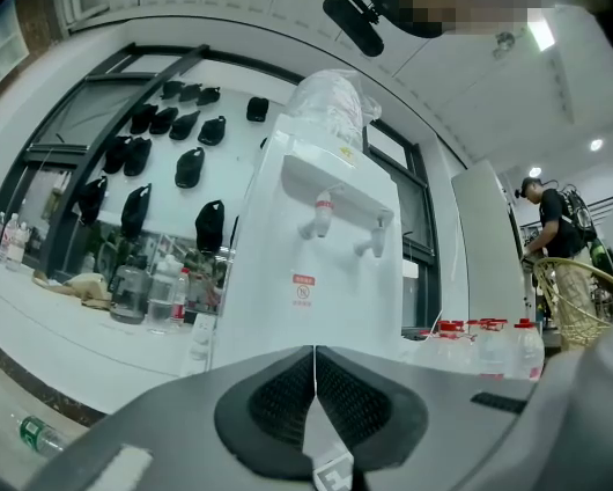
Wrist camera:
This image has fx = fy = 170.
[request] When you look at this picture and think about how far things are from the camera, which would you say is nearer, the dispenser at (x=325, y=256) or the spot at pixel (x=224, y=339)?
[1] the dispenser at (x=325, y=256)
[2] the spot at pixel (x=224, y=339)
[reply] [2]
[request] From where this photo was taken, how far away is the spot at pixel (x=393, y=151)?
[1] 263 inches
[2] 133 inches
[3] 34 inches
[4] 68 inches
[reply] [4]
[request] Tell me the depth offset from the spot at pixel (x=295, y=279) to the spot at pixel (x=463, y=225).
[1] 39 inches
[2] 8 inches
[3] 14 inches
[4] 23 inches
[reply] [1]
[request] Need depth of the spot at pixel (x=286, y=241) from the camera.
[1] 22 inches
[2] 9 inches
[3] 14 inches
[reply] [2]
[request] is the spot at pixel (x=270, y=301) more distant from the lens than the spot at pixel (x=366, y=385)
[1] Yes
[2] No
[reply] [1]
